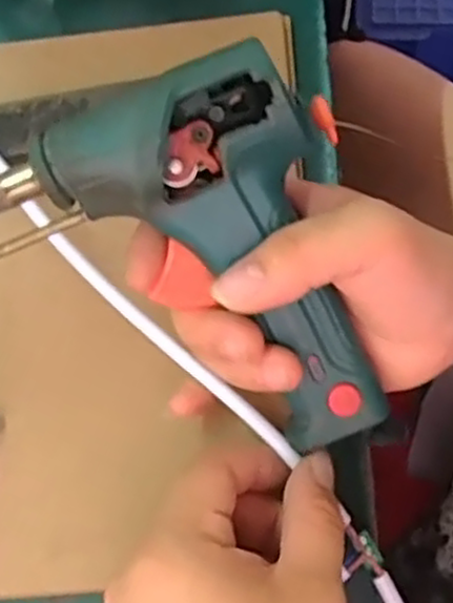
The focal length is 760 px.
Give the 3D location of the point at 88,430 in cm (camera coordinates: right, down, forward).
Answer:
(-5.8, 5.4, 32.4)

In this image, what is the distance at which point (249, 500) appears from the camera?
28.0 centimetres

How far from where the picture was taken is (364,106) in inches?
21.51

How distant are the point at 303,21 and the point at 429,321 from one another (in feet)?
0.627

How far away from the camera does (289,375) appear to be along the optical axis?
0.842 ft

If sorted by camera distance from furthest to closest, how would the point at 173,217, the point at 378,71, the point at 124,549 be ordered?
1. the point at 378,71
2. the point at 124,549
3. the point at 173,217

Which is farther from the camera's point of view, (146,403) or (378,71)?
(378,71)

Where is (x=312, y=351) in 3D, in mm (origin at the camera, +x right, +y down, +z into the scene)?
(30, 17, 266)

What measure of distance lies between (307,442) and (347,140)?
299 millimetres

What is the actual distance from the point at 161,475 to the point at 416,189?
0.300m

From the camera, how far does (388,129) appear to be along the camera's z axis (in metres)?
0.539

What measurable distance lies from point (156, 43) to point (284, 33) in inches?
2.51

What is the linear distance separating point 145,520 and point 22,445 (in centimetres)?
6.1

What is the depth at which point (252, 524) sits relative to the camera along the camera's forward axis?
27.4cm

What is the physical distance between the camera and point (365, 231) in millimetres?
245

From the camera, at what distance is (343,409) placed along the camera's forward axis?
0.270m

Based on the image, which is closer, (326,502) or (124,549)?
(326,502)

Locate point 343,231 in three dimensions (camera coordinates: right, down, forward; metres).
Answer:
(0.038, -0.023, 0.243)

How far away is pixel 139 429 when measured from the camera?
1.061 feet

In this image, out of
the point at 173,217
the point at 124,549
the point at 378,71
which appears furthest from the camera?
the point at 378,71

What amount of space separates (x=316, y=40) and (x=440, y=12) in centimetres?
43.1

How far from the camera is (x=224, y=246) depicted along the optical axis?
0.839 feet

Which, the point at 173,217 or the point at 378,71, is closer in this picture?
the point at 173,217
